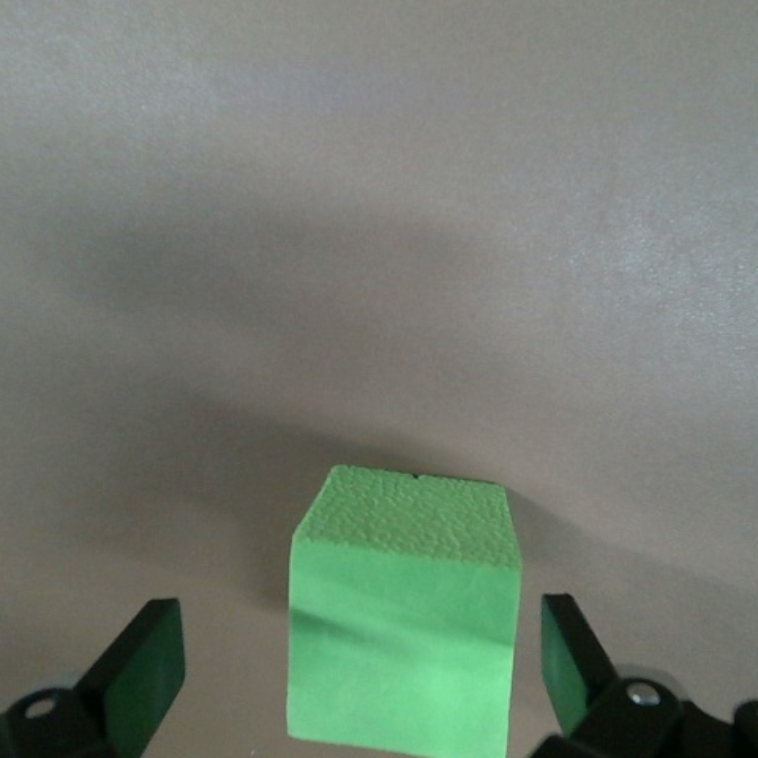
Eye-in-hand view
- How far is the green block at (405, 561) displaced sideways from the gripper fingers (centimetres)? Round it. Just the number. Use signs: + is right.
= 1
